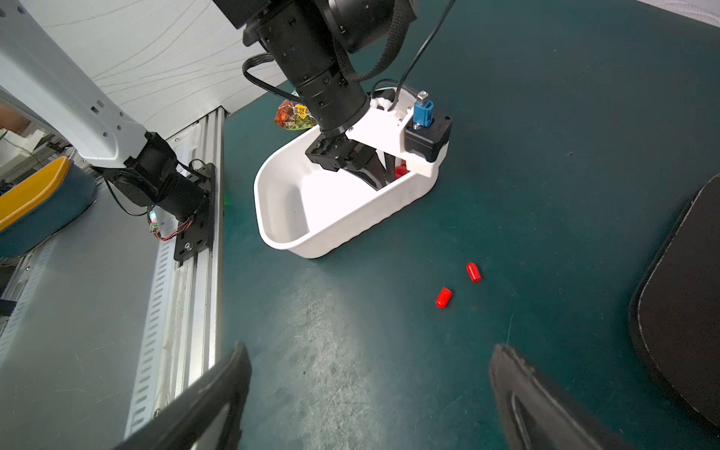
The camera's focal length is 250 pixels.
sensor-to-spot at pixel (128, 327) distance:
0.402 meters
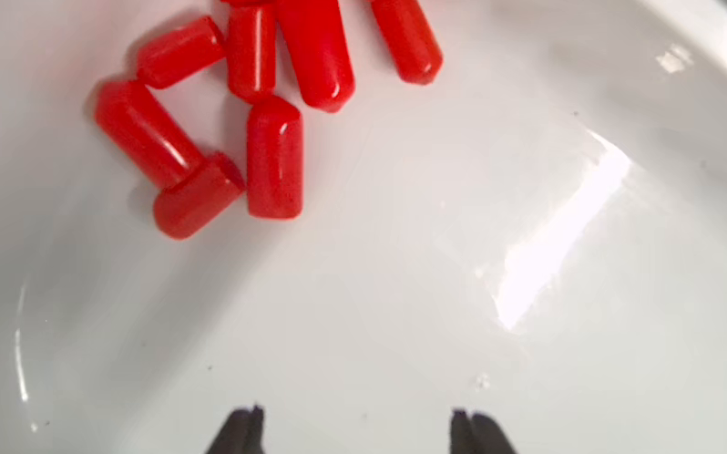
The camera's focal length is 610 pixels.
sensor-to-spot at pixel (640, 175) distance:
0.142 meters
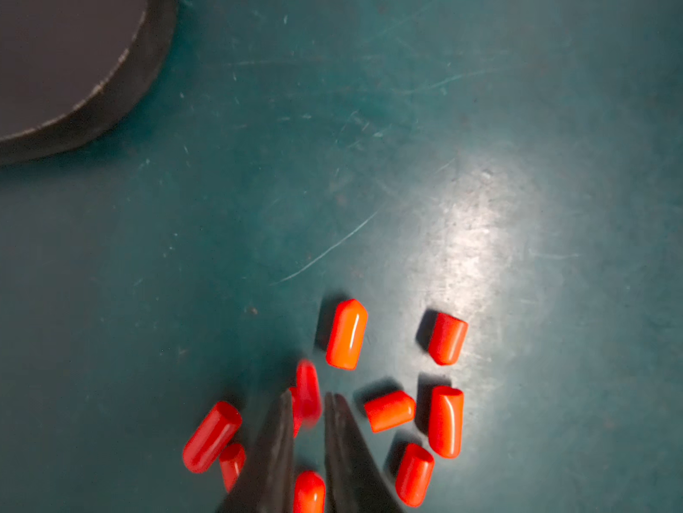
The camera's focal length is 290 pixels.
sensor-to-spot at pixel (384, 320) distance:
0.119 meters
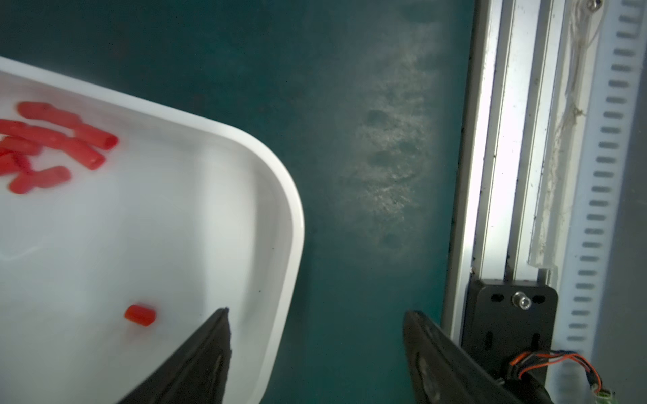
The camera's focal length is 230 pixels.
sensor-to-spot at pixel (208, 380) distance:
0.078 meters
